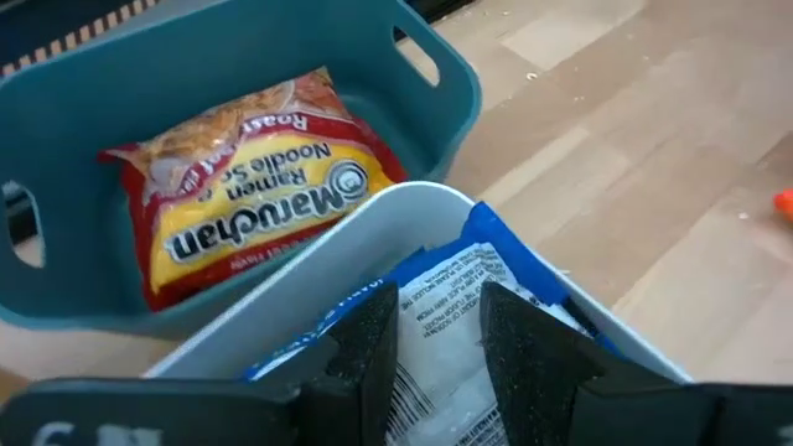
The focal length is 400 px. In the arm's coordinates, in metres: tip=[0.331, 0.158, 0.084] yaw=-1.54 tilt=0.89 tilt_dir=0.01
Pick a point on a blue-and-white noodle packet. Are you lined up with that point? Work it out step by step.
Blue-and-white noodle packet: pixel (459, 297)
Where the gripper would land if it went straight down: (437, 297)
Error right in the image ≈ 0.005 m
Error up in the image ≈ -0.001 m
Image right, in the arm's axes = (cos(yaw), sin(yaw)) = (cos(-1.54), sin(-1.54)) = (0.031, -1.000)
Image up, in the arm's axes = (-sin(yaw), cos(yaw)) = (1.000, 0.031)
Move = error right · image right + error up · image up = 0.005 · (0.031, -1.000) + (-0.001) · (1.000, 0.031) = (-0.001, -0.005) m
Goal = tip + move = (0.331, 0.158) + (-0.001, -0.005) = (0.330, 0.153) m
Distance to move = √((-0.001)² + (-0.005)²) = 0.005 m
Lined up (within 0.02 m)? 0.005 < 0.02, so yes
